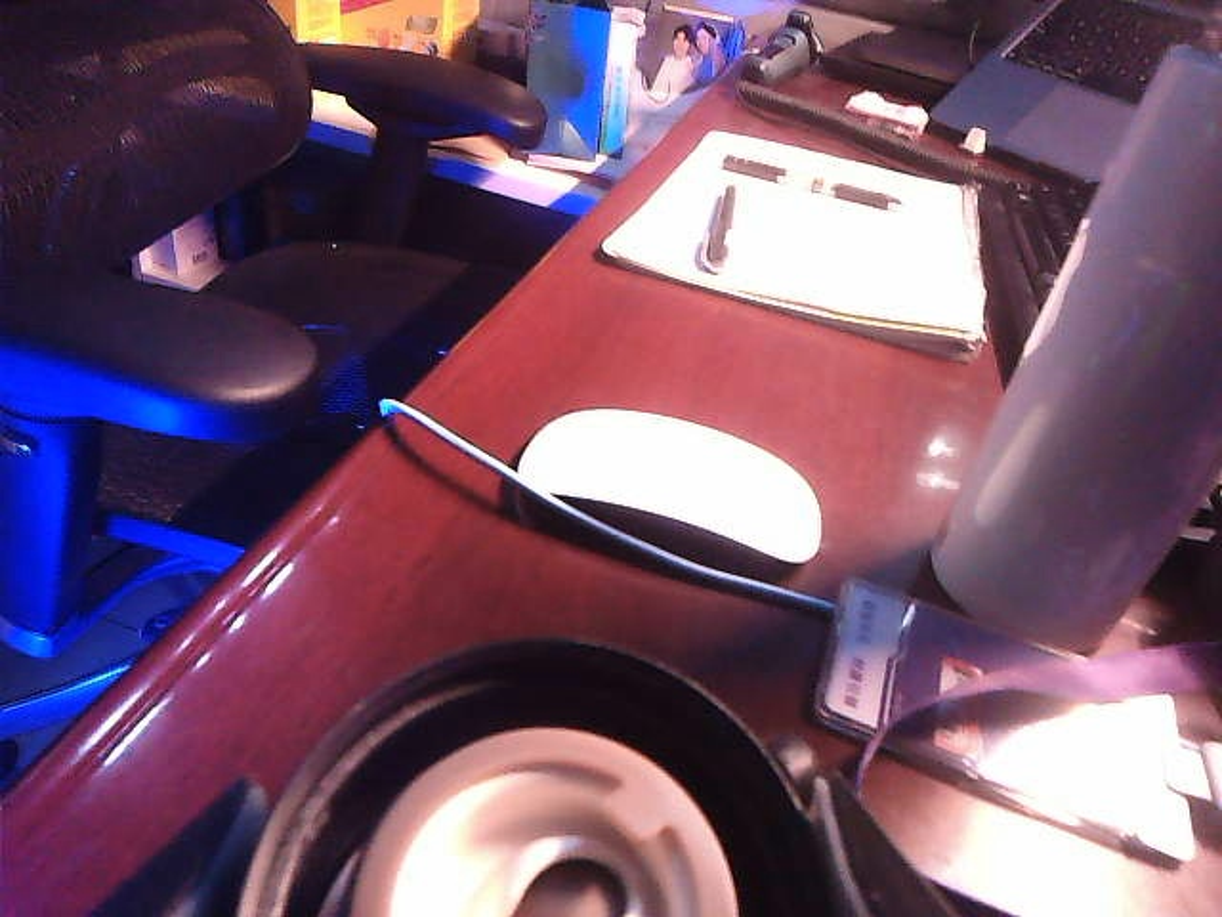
Not the pixel distance, the real one: how far is the notepad at x=804, y=237 from the badge at x=1012, y=719? Tell me briefly.
Answer:
It's about 14.7 inches.
Find the distance between the bottle at x=1096, y=363 and the mouse at x=669, y=482. Tell me briefly.
Answer:
Best guess: 5.6 inches.
